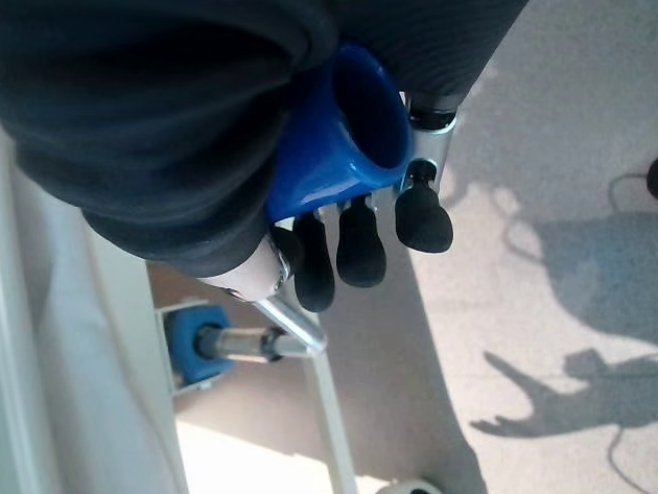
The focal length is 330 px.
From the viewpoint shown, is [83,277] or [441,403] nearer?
[83,277]

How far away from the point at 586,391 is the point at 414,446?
294 millimetres

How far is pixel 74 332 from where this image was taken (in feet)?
0.514

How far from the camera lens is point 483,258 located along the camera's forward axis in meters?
0.516

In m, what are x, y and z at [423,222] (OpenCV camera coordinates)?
(0.035, -0.009, 0.125)

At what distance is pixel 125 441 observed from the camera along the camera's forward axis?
0.538ft

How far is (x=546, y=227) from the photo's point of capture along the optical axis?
1.528 feet

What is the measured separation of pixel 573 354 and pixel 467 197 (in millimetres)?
261

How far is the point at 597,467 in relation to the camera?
17.69 inches

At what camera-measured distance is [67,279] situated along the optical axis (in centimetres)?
15.8

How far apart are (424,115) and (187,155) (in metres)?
0.091

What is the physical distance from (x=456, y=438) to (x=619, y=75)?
21.80 inches

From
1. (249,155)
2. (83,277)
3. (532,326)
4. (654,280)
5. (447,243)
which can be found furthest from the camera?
(532,326)

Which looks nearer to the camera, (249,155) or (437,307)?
(249,155)

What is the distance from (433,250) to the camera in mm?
126

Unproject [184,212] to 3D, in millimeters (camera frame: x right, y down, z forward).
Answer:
(-28, -7, 62)

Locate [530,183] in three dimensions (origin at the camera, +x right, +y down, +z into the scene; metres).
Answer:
(0.273, -0.086, 0.471)

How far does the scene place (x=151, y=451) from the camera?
174 mm

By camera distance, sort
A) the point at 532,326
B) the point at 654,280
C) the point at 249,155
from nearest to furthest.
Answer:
the point at 249,155
the point at 654,280
the point at 532,326

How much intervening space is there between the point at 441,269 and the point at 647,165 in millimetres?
271

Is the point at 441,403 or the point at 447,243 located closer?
the point at 447,243

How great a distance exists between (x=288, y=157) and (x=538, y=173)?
1.573ft

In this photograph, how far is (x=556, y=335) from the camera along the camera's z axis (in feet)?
1.549
